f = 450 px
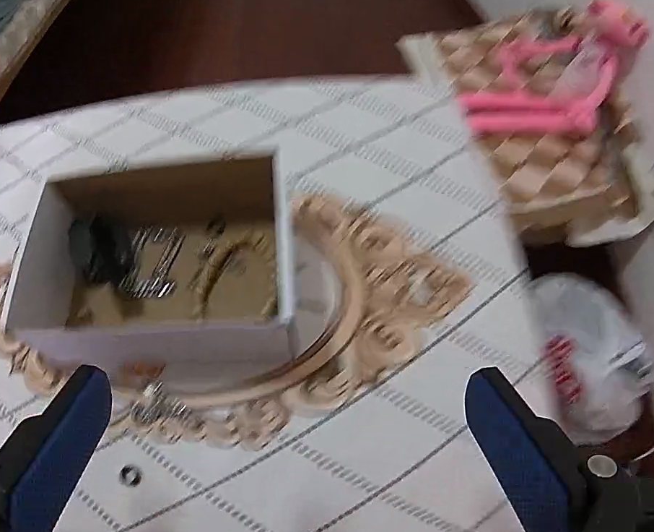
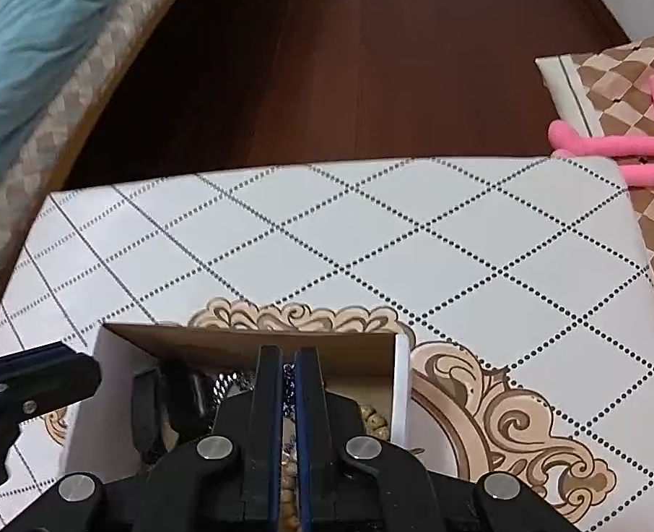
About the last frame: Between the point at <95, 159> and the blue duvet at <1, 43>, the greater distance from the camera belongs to the point at <95, 159>.
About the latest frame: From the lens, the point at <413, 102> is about 99.3cm away.
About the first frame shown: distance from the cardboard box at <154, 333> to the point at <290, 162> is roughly 20.0cm
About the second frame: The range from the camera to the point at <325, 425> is 9.0cm.
